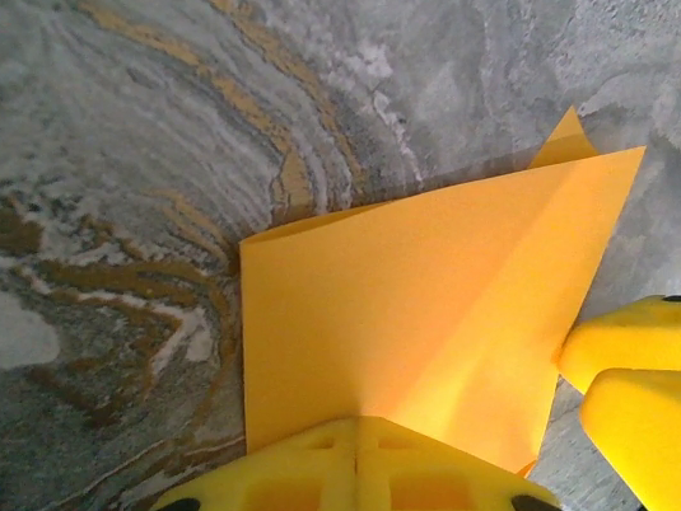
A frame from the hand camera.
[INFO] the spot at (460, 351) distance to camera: 103 mm
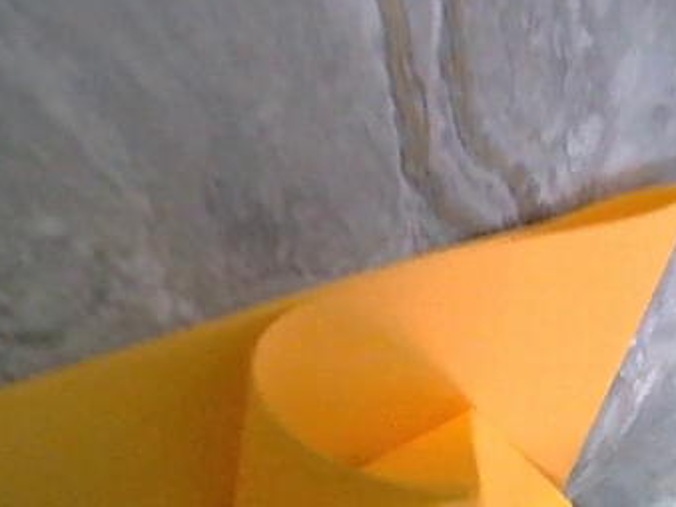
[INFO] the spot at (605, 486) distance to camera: 167 mm
